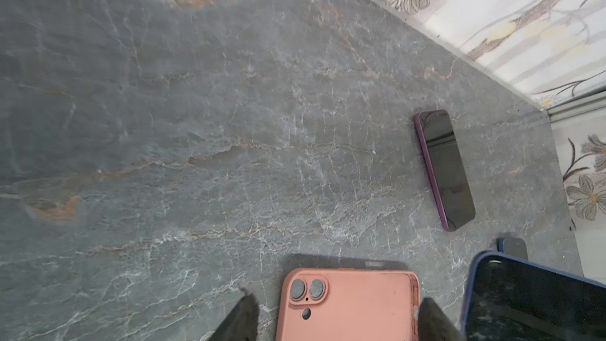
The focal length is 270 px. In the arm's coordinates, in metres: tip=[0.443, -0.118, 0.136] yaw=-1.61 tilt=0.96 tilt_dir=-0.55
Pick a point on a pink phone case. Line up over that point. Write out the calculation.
Pink phone case: at (348, 326)
Where the gripper would land: (233, 281)
Error right in the picture ≈ 0.099 m
Error up in the picture ≈ -0.037 m
Picture right, in the arm's axes = (cos(yaw), sin(yaw)) = (cos(-1.61), sin(-1.61)) = (-0.039, -0.999)
Picture up, in the arm's axes = (-sin(yaw), cos(yaw)) = (0.999, -0.039)
Move = error right · picture right + error up · picture up = 0.099 · (-0.039, -0.999) + (-0.037) · (0.999, -0.039) = (-0.041, -0.097) m
Target = tip + move = (0.443, -0.118) + (-0.041, -0.097) = (0.402, -0.215) m
Length of the move = √((-0.041)² + (-0.097)²) = 0.105 m
Lined up before moving (within 0.02 m)? 0.105 ≥ 0.02, so no
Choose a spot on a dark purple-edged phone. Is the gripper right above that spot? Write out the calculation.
Dark purple-edged phone: at (444, 170)
Where the gripper would land: (233, 281)
Error right in the picture ≈ 0.247 m
Error up in the picture ≈ 0.111 m
Picture right, in the arm's axes = (cos(yaw), sin(yaw)) = (cos(-1.61), sin(-1.61)) = (-0.039, -0.999)
Picture up, in the arm's axes = (-sin(yaw), cos(yaw)) = (0.999, -0.039)
Move = error right · picture right + error up · picture up = 0.247 · (-0.039, -0.999) + 0.111 · (0.999, -0.039) = (0.101, -0.251) m
Target = tip + move = (0.443, -0.118) + (0.101, -0.251) = (0.544, -0.369) m
Length of the move = √(0.101² + (-0.251)²) = 0.271 m
Lined up (within 0.02 m)? 0.271 ≥ 0.02, so no
